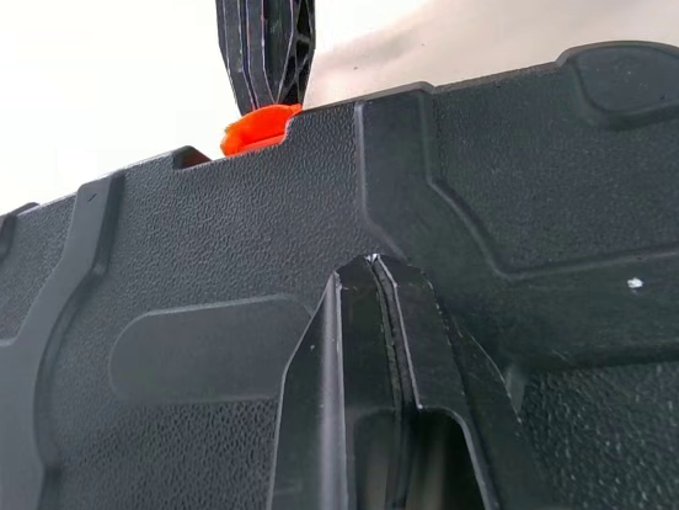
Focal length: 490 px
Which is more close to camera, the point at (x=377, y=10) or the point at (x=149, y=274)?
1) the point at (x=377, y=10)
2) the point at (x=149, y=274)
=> 2
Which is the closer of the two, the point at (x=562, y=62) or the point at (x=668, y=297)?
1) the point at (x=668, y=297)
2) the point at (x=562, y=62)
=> 1
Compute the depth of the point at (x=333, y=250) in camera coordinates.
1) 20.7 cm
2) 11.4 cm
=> 2
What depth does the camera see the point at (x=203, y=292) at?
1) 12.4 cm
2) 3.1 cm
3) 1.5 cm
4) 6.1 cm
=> 1
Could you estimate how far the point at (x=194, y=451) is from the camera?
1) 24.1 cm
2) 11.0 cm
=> 2
